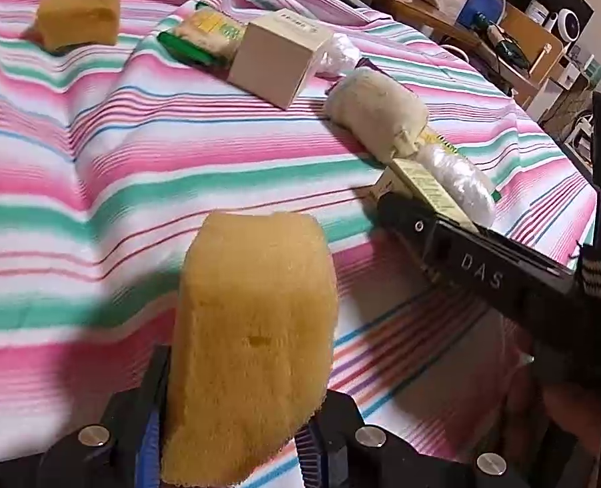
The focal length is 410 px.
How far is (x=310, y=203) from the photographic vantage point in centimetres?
22.2

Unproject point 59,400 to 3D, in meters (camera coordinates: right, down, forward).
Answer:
(-0.074, 0.050, 0.107)

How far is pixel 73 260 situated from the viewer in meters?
0.15

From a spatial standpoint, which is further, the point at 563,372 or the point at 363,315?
the point at 363,315

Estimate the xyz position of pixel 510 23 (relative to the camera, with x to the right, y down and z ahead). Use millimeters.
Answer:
(1237, -1208, 1842)

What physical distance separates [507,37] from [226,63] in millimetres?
1973

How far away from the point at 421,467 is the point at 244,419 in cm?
4.2

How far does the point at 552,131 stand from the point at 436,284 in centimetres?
266.9

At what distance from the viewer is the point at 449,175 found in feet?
0.86

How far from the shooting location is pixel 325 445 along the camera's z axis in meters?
0.08

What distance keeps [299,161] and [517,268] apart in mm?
148

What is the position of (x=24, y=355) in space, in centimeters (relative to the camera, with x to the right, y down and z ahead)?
(-8.9, 3.7, 10.8)

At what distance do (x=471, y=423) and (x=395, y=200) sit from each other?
12.5 cm

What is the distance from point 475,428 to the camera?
0.554 feet

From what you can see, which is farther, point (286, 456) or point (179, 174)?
point (179, 174)

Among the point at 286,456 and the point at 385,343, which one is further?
the point at 385,343

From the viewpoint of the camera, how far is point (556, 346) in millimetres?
125

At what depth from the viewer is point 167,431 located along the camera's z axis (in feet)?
0.29

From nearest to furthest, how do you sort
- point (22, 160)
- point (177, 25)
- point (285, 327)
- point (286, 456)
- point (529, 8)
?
point (285, 327) → point (286, 456) → point (22, 160) → point (177, 25) → point (529, 8)

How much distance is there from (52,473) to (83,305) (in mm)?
89

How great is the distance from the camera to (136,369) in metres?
0.13

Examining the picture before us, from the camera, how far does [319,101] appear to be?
326 mm

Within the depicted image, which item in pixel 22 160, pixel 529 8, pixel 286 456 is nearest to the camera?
pixel 286 456
